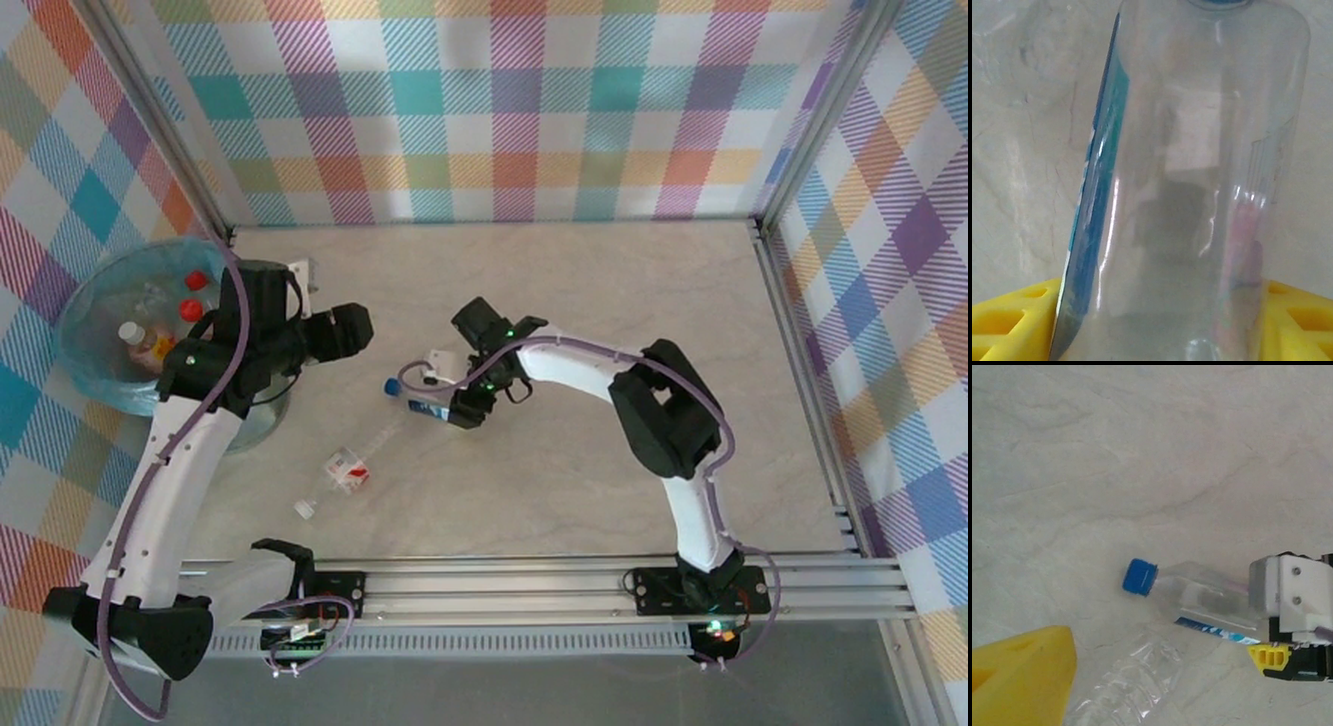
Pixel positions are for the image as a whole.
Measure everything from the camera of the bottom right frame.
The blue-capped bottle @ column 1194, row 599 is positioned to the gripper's left.
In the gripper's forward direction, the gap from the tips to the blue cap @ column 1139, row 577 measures 19.8 cm.
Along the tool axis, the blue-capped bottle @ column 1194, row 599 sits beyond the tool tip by 21.6 cm.
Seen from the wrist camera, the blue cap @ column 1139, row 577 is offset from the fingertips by 6.1 cm to the left.
